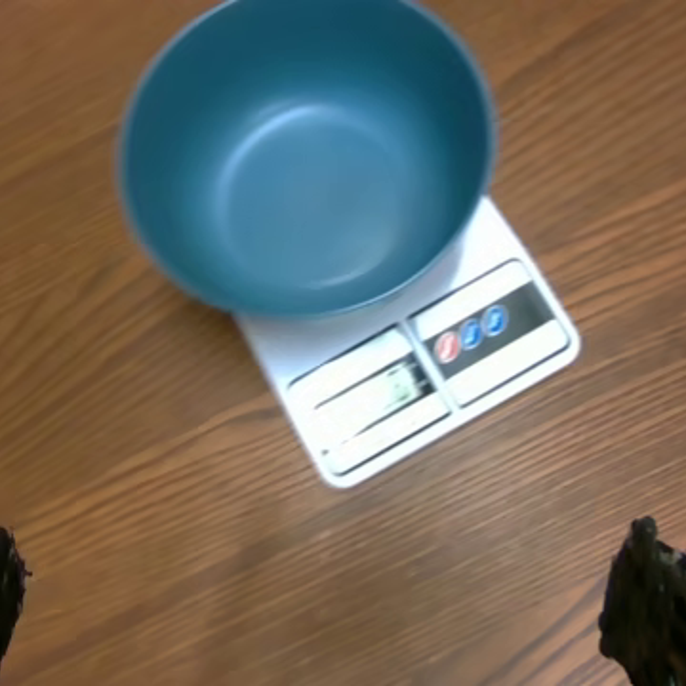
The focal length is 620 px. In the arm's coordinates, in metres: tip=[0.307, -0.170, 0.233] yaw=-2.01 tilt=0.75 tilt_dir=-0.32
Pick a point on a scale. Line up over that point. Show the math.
Scale: at (385, 372)
Going straight down, the gripper lands at: (368, 537)
Gap right in the picture ≈ 0.011 m
Gap up in the picture ≈ 0.084 m
Picture right, in the arm's axes = (cos(yaw), sin(yaw)) = (cos(-2.01), sin(-2.01)) = (-0.425, -0.905)
Picture up, in the arm's axes = (-sin(yaw), cos(yaw)) = (0.905, -0.425)
Move = gap right × picture right + gap up × picture up = 0.011 × (-0.425, -0.905) + 0.084 × (0.905, -0.425) = (0.071, -0.046) m
Target = tip + move = (0.307, -0.170) + (0.071, -0.046) = (0.378, -0.216) m
Distance to move = √(0.071² + (-0.046)²) = 0.085 m
Lined up already (within 0.02 m)? 0.085 ≥ 0.02, so no
